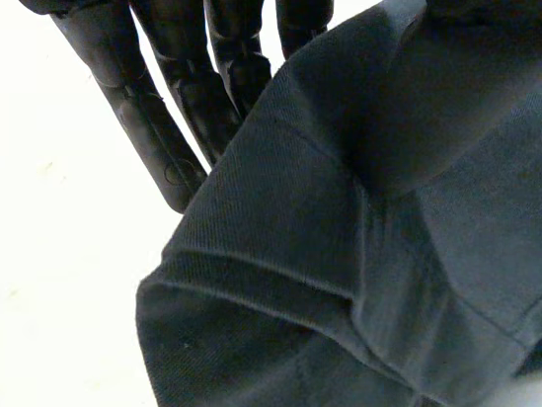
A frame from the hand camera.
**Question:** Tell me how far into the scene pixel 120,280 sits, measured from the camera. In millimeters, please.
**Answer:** Looks like 630 mm.

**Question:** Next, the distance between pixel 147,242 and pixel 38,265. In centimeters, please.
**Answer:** Best guess: 16 cm.

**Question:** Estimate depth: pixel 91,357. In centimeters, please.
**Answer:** I'd say 62 cm.

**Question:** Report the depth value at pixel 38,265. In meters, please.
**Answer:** 0.59 m from the camera.

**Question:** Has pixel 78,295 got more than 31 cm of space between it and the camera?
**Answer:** Yes

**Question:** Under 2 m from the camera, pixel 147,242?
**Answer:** Yes

